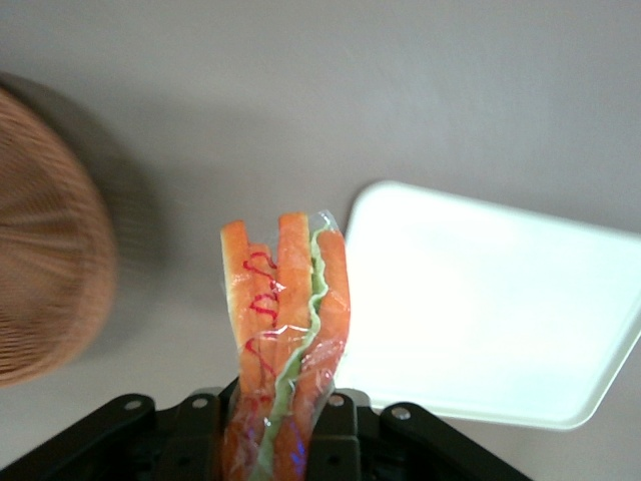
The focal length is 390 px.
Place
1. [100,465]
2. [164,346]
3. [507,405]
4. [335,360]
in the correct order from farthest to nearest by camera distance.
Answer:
[507,405] > [164,346] > [335,360] > [100,465]

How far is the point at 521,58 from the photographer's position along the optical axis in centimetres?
34.6

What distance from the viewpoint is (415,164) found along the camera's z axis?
0.373 m

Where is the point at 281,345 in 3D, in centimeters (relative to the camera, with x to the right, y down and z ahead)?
(-1.4, 3.4, 13.2)

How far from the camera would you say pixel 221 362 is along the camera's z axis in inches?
17.22

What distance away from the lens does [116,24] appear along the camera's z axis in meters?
0.312

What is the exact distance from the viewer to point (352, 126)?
14.02 inches

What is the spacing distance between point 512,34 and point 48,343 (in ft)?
1.662

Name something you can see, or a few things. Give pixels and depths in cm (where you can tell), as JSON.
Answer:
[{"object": "cream tray", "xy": [491, 312], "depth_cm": 44.1}, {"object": "clear-wrapped sandwich", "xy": [284, 331]}, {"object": "reddish-brown round basket", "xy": [41, 271], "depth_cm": 36.8}]

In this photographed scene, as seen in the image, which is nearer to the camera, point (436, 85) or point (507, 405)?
point (436, 85)

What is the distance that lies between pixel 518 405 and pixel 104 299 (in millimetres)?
496

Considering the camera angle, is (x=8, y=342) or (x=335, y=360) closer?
(x=335, y=360)

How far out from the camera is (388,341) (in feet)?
1.453

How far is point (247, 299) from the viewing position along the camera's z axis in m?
0.145

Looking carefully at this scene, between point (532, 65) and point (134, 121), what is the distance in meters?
0.358

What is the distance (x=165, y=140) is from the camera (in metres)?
0.347

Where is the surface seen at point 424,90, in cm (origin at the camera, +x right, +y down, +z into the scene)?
(9.1, -14.0, 34.9)

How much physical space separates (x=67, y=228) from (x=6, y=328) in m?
0.131
